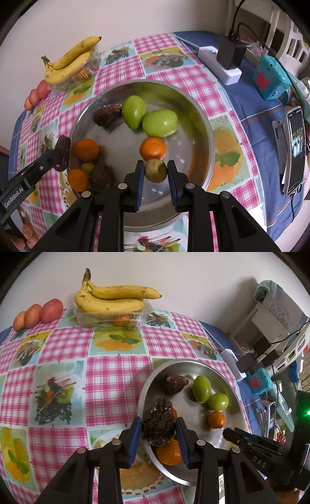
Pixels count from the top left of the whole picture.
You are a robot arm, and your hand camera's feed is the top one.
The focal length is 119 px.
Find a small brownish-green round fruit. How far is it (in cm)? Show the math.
Pixel: (156, 170)
Endpoints: (155, 158), (155, 183)
Span in the image = 183 - 158 = 25 px
True span ~ 2.6 cm
Distance from the camera = focal length * true span / span in the image = 119 * 2.6 / 25 = 12.4 cm
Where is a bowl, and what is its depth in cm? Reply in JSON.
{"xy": [205, 120], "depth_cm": 15.0}
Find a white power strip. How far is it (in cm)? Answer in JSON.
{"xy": [228, 75], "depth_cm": 18.6}
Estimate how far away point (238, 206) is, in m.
0.049
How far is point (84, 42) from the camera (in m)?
0.216
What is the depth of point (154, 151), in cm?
15.1
